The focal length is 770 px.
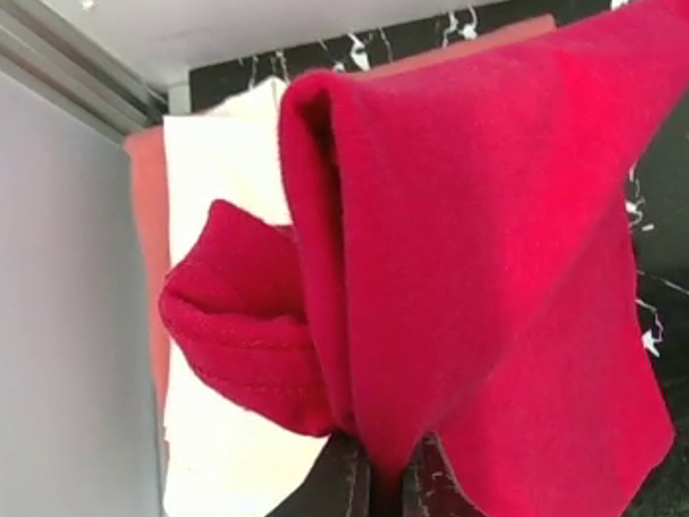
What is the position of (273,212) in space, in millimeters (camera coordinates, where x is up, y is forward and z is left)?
(24, 432, 38)

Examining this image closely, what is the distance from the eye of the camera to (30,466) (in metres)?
0.380

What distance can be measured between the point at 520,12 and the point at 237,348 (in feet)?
1.304

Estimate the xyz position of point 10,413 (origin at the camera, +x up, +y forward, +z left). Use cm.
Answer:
(-7.5, 37.7, 16.1)

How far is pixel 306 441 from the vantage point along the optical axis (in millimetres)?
389

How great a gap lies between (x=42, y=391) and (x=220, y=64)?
23.3cm

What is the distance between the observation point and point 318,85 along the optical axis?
10.4cm

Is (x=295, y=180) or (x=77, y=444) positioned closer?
(x=295, y=180)

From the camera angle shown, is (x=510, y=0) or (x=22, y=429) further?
(x=510, y=0)

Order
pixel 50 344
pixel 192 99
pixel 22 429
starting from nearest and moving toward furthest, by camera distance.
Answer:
pixel 22 429, pixel 50 344, pixel 192 99

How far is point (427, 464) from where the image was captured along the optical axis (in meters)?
0.113

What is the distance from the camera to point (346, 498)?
0.101 m

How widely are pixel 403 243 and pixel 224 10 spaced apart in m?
0.382

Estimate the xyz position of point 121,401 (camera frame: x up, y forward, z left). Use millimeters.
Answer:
(-86, 462, 133)

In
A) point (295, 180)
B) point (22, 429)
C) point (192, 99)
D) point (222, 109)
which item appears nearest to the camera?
point (295, 180)

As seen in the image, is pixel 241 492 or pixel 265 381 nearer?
pixel 265 381

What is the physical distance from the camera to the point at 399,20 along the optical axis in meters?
0.480

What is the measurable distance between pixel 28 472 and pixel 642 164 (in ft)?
1.169

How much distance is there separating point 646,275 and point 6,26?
349mm

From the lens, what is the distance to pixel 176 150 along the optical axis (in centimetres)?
44.8

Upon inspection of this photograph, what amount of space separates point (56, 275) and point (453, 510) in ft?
1.230

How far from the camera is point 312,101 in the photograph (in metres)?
0.104

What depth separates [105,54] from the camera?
482 mm
